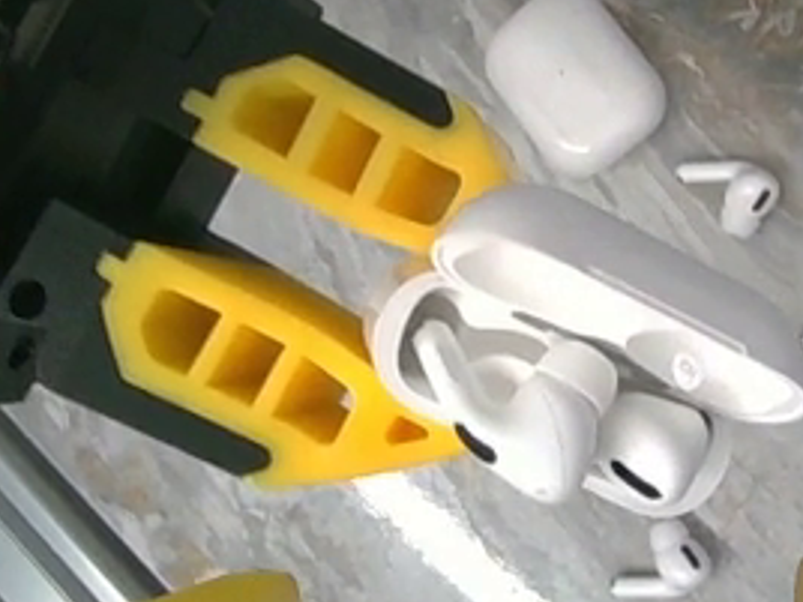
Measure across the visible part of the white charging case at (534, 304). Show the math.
Real span ~ 5.6 cm
Endpoints: (385, 303), (774, 306)
Span in pixels = sqrt((774 - 385)**2 + (306 - 303)**2) = 389 px
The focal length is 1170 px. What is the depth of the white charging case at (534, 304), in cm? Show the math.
Distance from the camera = focal length * real span / span in pixels = 1170 * 5.6 / 389 = 16.8 cm
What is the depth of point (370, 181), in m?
0.180
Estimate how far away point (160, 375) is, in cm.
17.4
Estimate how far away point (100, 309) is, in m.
0.174
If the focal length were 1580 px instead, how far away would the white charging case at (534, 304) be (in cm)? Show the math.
Distance from the camera = focal length * real span / span in pixels = 1580 * 5.6 / 389 = 22.7 cm
